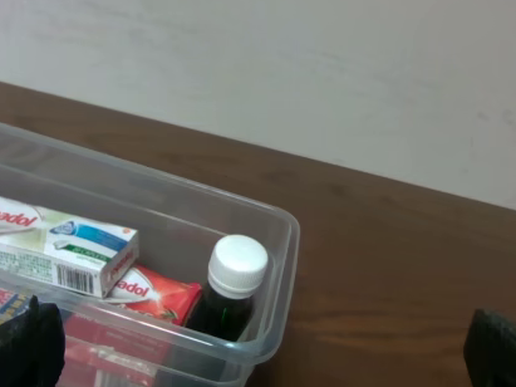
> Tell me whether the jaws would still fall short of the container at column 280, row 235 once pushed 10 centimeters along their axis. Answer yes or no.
yes
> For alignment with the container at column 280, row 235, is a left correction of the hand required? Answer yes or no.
no
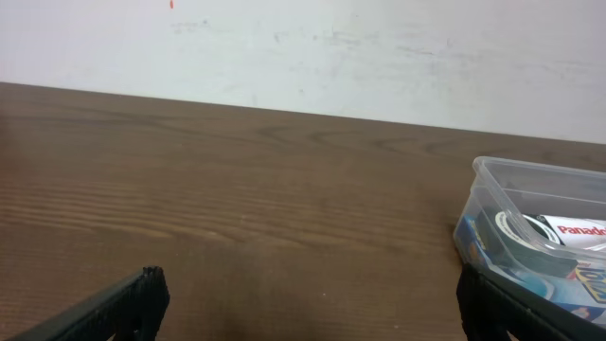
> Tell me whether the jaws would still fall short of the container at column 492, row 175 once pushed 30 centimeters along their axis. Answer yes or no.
no
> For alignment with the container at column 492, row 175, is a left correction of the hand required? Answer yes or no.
no
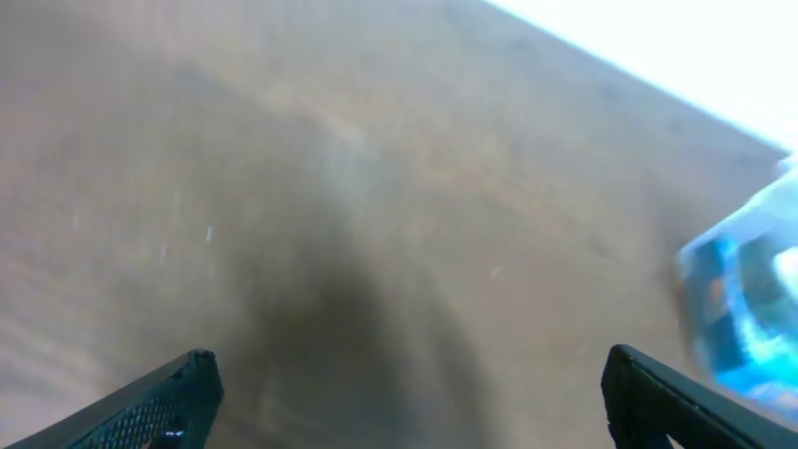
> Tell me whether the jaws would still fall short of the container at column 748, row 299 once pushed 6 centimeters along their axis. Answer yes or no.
yes
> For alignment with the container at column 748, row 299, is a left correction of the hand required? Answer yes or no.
no
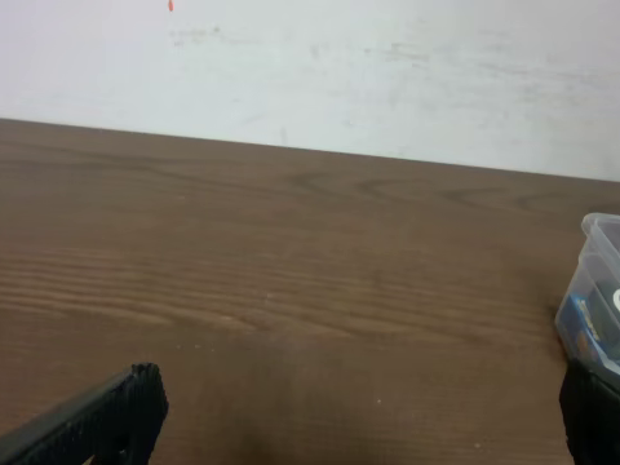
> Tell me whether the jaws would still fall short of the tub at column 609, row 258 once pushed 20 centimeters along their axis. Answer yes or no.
no
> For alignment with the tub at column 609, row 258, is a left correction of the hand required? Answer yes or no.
no
